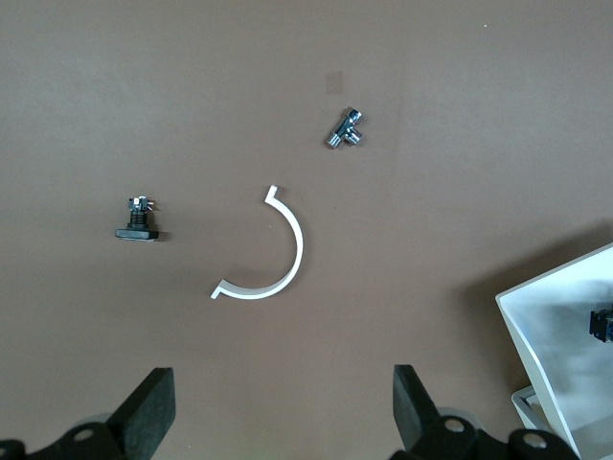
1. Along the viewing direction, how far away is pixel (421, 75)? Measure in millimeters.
~509 mm.
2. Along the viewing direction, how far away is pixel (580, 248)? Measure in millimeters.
~555 mm.
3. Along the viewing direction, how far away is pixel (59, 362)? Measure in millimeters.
~612 mm.
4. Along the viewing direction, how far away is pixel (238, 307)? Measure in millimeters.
~585 mm.
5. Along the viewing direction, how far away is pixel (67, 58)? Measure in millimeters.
~516 mm.
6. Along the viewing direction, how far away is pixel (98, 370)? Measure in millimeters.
~614 mm.
